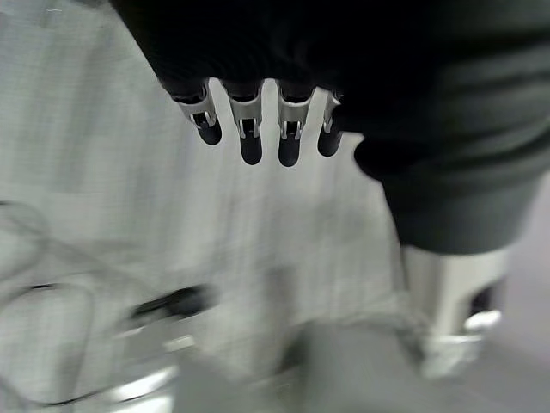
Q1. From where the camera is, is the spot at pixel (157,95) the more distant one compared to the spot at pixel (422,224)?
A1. Yep.

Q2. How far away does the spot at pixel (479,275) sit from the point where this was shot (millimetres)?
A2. 186 mm.

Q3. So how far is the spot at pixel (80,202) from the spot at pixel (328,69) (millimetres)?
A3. 697 mm.

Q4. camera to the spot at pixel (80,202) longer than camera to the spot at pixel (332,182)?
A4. Nope.

